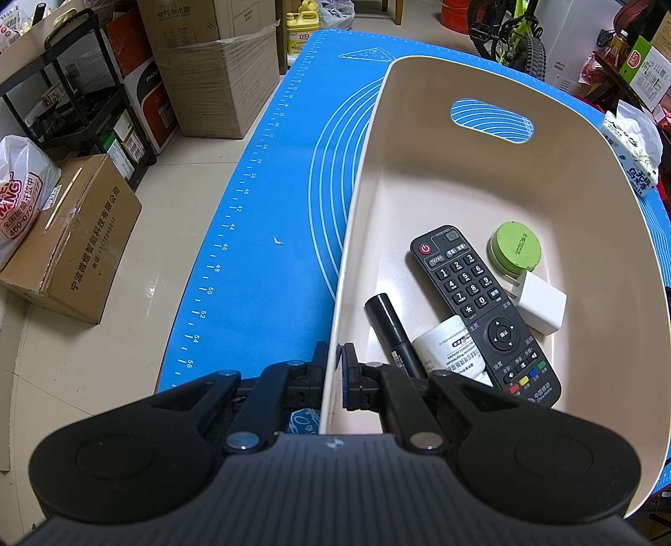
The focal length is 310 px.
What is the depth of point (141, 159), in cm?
84.2
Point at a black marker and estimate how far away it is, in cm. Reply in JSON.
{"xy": [394, 332], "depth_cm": 21.4}
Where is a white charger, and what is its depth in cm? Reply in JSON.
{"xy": [539, 305], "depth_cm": 21.2}
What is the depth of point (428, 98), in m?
0.226
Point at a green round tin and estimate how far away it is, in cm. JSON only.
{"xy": [514, 250], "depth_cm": 24.0}
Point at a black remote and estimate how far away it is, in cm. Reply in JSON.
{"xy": [482, 311], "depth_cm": 21.3}
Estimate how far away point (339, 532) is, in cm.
3.5
